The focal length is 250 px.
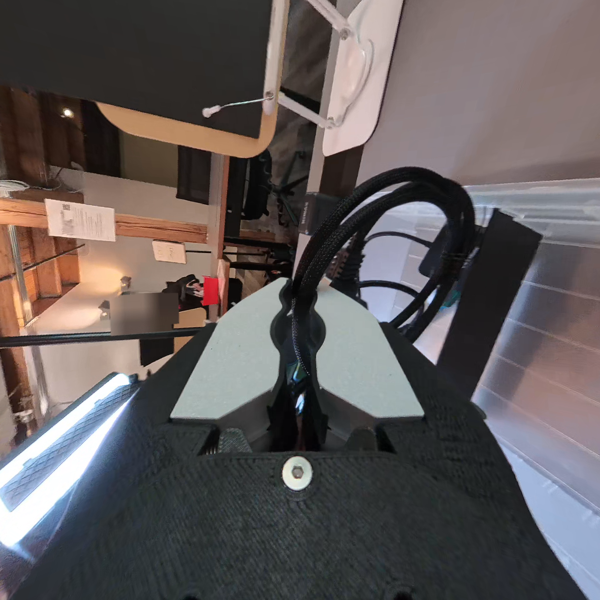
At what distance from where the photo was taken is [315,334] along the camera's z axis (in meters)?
0.105

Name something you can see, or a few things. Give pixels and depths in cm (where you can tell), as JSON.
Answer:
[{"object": "black divider", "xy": [480, 308], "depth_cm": 19.8}, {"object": "clear plastic bin", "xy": [535, 324]}]

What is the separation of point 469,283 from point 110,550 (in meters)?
0.214

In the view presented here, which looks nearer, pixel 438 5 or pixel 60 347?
pixel 438 5

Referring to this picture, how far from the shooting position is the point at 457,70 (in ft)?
0.893

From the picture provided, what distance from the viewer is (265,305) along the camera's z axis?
0.104 m

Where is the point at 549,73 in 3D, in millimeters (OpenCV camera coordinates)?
(201, -183, 203)

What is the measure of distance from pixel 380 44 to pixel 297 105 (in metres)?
0.143

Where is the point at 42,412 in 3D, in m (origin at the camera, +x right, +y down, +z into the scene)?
(-3.974, 1.746, 3.892)

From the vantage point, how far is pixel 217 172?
1.629 meters

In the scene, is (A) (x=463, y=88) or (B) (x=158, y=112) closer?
(A) (x=463, y=88)

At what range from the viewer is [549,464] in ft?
0.647

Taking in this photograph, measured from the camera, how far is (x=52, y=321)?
13.201 feet

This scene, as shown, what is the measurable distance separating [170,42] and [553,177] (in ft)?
1.467

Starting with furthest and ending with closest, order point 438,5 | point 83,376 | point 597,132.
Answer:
point 83,376 → point 438,5 → point 597,132

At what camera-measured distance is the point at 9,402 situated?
2746mm

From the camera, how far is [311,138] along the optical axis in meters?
2.081

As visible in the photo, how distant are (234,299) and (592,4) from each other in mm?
1745
